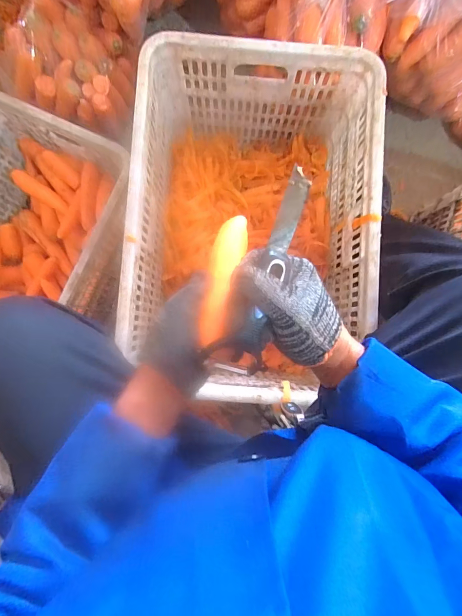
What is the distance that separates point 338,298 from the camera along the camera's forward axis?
2.120ft

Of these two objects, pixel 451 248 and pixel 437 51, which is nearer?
pixel 451 248

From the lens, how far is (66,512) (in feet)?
0.895

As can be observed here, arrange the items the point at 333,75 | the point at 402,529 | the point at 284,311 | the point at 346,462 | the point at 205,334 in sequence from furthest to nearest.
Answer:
the point at 333,75 → the point at 205,334 → the point at 284,311 → the point at 346,462 → the point at 402,529

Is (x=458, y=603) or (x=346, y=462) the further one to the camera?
(x=346, y=462)

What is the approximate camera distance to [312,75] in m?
0.603

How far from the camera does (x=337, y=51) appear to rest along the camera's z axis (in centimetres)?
55.7

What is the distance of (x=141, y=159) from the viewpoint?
0.538 meters

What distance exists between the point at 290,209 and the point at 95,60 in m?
0.679

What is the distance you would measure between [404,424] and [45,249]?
78.5 cm

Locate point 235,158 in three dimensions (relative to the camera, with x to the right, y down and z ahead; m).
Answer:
(0.011, -0.371, 0.795)

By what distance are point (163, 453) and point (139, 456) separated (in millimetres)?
22

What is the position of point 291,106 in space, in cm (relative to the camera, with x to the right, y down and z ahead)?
(12.9, -43.2, 68.4)

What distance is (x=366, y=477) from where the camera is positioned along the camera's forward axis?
22.0 centimetres

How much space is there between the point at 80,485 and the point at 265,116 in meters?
0.759

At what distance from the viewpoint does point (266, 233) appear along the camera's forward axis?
0.733 m

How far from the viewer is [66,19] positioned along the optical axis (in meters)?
0.653

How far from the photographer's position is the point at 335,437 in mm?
255

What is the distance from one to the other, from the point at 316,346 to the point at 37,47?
2.684 ft

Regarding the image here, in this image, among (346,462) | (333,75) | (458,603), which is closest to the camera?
(458,603)

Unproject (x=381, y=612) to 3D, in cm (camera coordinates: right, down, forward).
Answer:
(6.7, 13.6, 14.4)

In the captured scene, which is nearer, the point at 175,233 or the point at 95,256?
the point at 95,256

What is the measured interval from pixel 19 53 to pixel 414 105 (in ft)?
2.977
